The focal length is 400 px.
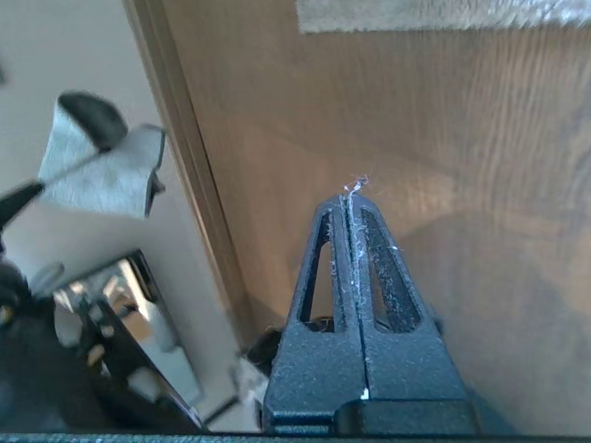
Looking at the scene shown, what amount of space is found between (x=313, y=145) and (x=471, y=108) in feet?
0.875

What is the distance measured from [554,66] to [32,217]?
83.5cm

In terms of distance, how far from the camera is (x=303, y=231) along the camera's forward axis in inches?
28.72

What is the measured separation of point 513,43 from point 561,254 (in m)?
0.200

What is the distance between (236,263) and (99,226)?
35.3 cm

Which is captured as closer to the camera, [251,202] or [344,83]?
[344,83]

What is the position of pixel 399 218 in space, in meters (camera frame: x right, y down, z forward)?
(0.139, -0.004, 0.523)

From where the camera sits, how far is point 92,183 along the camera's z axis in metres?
0.524

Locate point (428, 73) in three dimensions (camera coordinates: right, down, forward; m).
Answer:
(0.137, -0.151, 0.398)

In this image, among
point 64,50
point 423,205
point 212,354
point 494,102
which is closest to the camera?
point 494,102

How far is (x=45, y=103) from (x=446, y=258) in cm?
71.7

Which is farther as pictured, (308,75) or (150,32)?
(150,32)

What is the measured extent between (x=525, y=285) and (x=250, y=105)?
1.638 ft

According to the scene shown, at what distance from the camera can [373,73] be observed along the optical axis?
0.452 meters

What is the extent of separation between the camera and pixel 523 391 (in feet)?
1.551

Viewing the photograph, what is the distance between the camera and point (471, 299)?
0.481 metres

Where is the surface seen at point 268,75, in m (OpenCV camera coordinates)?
(-0.041, -0.223, 0.609)

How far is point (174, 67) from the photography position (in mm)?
808

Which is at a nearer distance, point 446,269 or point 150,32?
point 446,269

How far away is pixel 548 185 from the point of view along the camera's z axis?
350mm

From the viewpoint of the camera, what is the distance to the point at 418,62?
40.2 centimetres

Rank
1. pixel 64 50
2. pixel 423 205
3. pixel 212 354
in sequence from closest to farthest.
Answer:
pixel 423 205
pixel 64 50
pixel 212 354

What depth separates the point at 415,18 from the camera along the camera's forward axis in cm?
37.5
